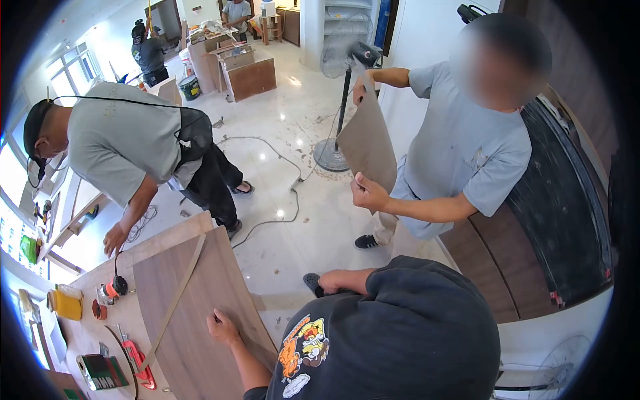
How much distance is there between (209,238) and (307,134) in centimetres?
169.7

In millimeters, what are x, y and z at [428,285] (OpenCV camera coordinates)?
(147, 107, 215)

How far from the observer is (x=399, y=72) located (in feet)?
2.042

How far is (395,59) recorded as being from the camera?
989 mm

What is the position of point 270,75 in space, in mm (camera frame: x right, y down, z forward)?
(-577, -1721, 2366)

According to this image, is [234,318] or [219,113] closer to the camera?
[234,318]

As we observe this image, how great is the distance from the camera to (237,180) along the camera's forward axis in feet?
4.499

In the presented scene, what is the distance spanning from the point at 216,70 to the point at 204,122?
238.4cm

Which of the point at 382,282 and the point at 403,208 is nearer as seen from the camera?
the point at 382,282

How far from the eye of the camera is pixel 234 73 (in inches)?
80.89

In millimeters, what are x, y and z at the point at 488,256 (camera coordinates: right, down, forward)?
(1194, 370, 977)

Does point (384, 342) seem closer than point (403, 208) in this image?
Yes

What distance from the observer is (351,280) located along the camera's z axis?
0.537m

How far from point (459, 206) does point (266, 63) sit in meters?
2.677

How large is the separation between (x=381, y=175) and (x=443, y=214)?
0.198m

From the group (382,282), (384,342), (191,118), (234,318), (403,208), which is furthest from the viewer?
(191,118)

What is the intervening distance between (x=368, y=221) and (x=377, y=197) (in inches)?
48.93

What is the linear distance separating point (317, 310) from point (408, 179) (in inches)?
22.43

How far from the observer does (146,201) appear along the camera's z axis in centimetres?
47.2

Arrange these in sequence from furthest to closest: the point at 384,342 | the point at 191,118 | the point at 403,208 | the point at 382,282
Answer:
the point at 191,118 → the point at 403,208 → the point at 382,282 → the point at 384,342

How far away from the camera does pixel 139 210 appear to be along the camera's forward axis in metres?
0.471

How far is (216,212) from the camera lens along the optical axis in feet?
3.604

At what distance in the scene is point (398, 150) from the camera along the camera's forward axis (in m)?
1.344
